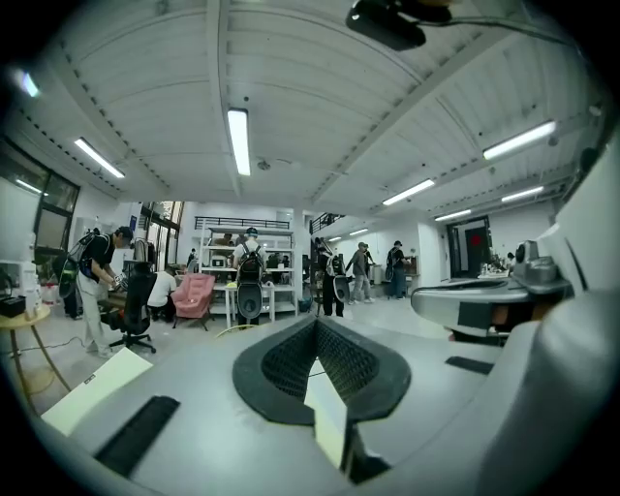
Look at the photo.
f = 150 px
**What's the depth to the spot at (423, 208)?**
3982 millimeters

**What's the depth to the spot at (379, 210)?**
4171 millimeters

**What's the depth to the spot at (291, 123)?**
1505 millimeters

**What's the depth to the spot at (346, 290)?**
2407 millimeters

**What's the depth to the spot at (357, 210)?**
4290 millimeters

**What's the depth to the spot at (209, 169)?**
2223 millimeters

